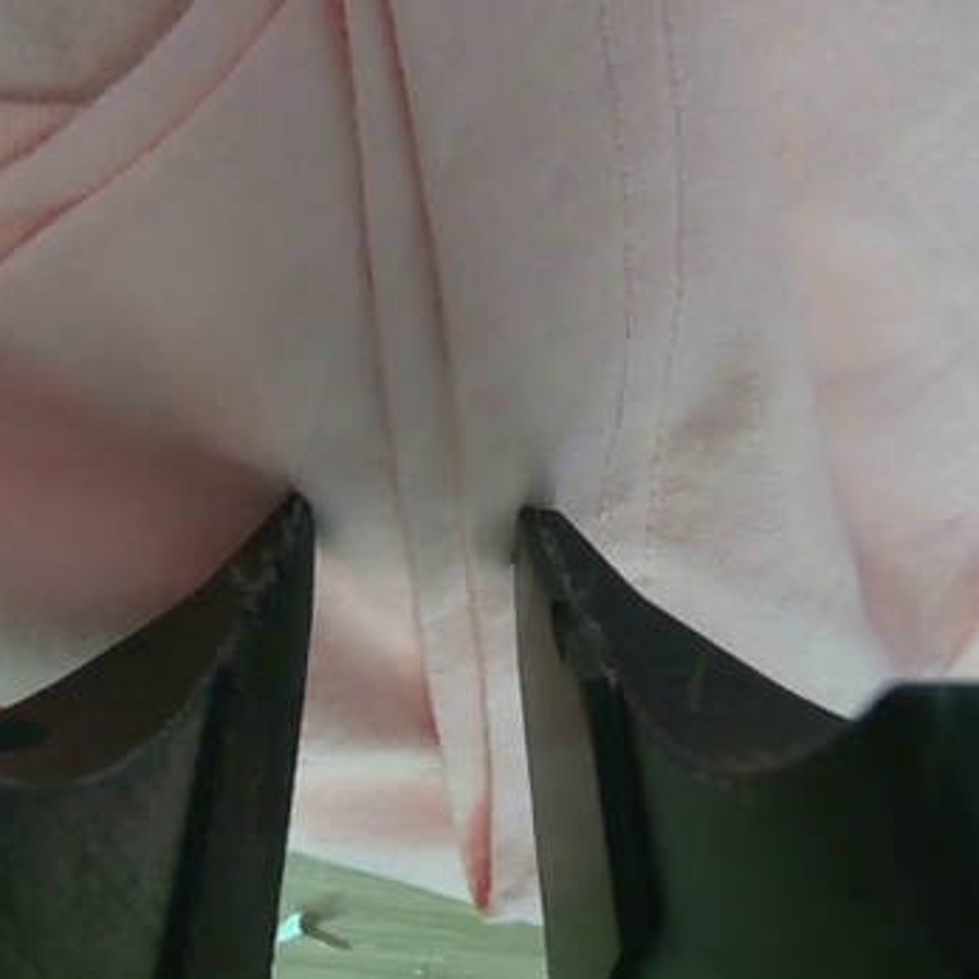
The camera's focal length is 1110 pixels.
distance, fingertips to the cloth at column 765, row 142 ... 7 centimetres
